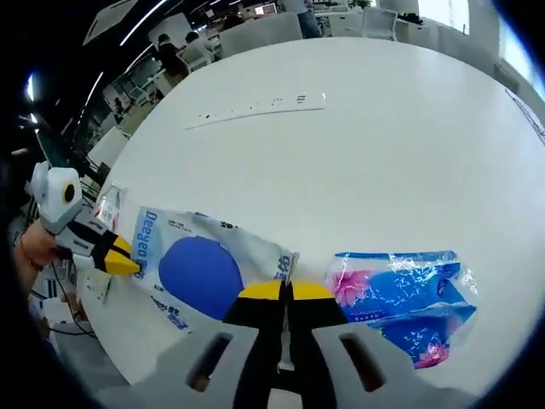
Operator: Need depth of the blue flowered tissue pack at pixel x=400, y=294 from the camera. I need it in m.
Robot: 0.100 m
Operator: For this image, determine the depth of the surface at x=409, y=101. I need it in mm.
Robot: 213 mm
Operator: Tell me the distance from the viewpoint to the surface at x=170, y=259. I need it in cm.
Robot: 15.8 cm
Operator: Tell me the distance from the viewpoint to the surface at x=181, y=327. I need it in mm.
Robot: 134 mm
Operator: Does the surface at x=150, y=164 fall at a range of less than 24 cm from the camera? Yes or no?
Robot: no
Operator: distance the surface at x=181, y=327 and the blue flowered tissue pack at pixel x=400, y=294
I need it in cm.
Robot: 21.2 cm
